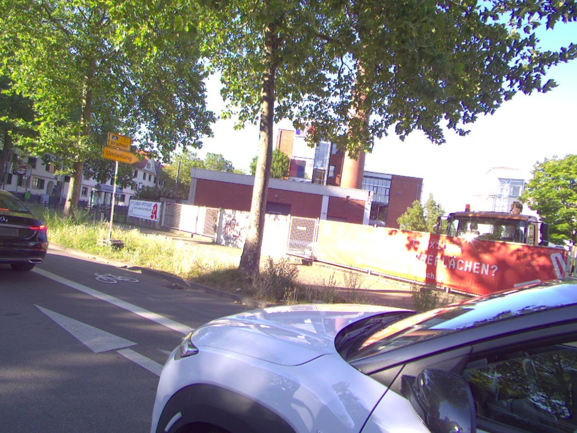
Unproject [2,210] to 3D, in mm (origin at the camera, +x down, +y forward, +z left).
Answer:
(-94, 5751, 4797)

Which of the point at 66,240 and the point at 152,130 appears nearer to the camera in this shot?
the point at 66,240

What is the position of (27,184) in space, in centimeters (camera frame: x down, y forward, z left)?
(-472, 5361, 4069)

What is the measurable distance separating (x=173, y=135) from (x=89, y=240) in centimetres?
932

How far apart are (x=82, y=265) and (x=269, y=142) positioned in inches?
207

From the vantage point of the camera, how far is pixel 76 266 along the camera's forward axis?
7892 mm

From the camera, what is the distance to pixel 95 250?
9993mm

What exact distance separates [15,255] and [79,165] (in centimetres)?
1150

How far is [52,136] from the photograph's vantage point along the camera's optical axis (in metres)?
15.4

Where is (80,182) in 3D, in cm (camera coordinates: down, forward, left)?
(-146, 1571, 947)

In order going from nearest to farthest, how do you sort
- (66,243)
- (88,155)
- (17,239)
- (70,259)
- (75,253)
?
(17,239) → (70,259) → (75,253) → (66,243) → (88,155)

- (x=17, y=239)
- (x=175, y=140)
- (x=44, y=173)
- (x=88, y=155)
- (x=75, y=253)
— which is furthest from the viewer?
(x=44, y=173)

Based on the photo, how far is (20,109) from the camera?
30.5 meters

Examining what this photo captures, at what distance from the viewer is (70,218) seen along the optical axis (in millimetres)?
12797

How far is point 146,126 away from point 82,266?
1264cm

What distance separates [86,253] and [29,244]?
428 cm

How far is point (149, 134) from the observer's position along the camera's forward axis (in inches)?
777

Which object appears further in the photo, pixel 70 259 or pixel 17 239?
pixel 70 259

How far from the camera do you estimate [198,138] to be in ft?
60.0

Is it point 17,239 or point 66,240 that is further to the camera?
point 66,240

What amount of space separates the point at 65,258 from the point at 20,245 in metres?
3.65

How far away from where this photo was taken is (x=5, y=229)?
18.1ft

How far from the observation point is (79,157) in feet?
50.9
